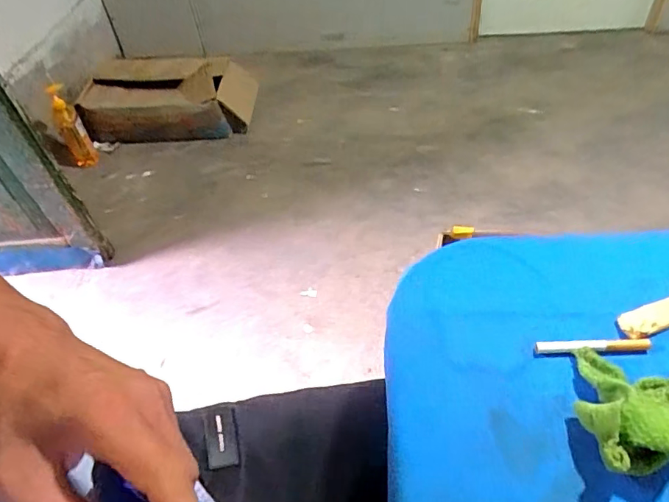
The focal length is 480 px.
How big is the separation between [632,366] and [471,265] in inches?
5.76

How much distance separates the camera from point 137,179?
1635mm

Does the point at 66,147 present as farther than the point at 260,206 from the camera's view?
Yes

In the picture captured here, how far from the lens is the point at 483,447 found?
31.8cm

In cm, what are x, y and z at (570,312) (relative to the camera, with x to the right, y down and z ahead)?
(19.4, 5.0, 38.1)

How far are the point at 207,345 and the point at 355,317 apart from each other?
37.4 centimetres

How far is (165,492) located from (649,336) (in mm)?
346

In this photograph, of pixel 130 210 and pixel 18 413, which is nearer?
pixel 18 413

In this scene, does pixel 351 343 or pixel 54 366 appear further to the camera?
pixel 351 343

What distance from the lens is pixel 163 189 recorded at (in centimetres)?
158.9

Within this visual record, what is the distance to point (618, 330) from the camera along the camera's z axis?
0.363 metres

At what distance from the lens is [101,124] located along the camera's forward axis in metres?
1.778

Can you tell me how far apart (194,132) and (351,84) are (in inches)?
24.59

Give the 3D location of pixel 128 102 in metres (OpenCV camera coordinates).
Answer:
(-0.788, -0.570, 1.891)

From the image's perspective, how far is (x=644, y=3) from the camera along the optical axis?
7.035 feet

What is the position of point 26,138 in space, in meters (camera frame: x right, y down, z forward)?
(-0.650, -0.238, 1.055)

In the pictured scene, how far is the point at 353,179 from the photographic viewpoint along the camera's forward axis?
1.501 meters

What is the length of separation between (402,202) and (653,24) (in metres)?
1.357

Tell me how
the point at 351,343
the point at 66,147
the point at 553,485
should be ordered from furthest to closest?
1. the point at 66,147
2. the point at 351,343
3. the point at 553,485

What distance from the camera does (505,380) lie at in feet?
1.139

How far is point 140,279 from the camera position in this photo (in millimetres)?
1301

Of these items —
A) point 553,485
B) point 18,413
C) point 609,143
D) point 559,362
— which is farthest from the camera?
point 609,143

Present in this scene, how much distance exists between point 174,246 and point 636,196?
4.664 ft
